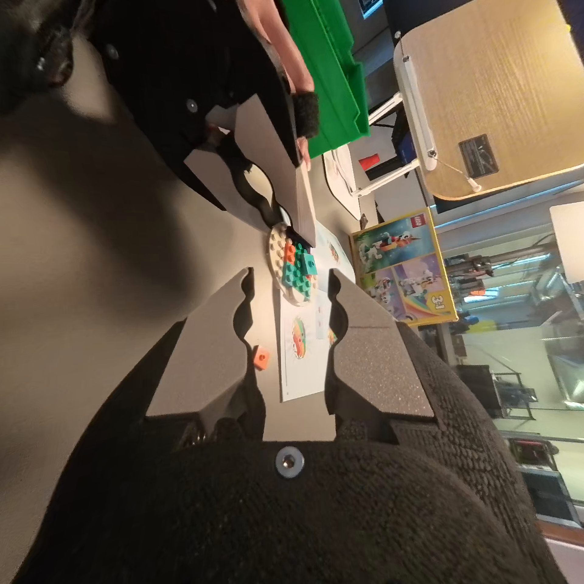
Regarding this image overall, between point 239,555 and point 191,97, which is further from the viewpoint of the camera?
point 191,97

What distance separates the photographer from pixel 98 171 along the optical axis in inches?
5.62

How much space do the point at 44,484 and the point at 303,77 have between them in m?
0.24

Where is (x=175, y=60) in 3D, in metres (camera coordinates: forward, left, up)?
(0.118, 0.056, 0.112)

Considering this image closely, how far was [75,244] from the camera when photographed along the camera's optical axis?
0.13m

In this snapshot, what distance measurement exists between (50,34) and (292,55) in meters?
0.12

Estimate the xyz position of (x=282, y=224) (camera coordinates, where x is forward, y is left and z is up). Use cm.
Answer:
(17.6, 0.7, 4.8)

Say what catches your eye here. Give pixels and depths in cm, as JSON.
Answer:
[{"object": "loose orange brick", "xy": [261, 357], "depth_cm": 21.7}, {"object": "round tan plate", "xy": [278, 248], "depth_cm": 16.6}, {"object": "open instruction booklet", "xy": [300, 366], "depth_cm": 26.0}, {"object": "green bin", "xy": [328, 79], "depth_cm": 27.8}, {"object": "colourful set box", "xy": [401, 268], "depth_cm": 41.7}]

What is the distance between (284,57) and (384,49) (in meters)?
2.71

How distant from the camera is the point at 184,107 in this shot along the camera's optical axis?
0.13m

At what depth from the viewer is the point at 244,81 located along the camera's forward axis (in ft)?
0.40

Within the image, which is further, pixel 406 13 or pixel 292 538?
pixel 406 13

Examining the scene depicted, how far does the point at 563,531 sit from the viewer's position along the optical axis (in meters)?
3.14

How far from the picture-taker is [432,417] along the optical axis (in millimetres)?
62

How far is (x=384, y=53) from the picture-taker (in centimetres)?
197.3

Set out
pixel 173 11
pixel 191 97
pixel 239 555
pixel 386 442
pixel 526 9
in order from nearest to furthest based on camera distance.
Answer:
pixel 239 555
pixel 386 442
pixel 173 11
pixel 191 97
pixel 526 9

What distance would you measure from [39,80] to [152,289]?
0.330 feet

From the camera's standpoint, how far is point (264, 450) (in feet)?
0.17
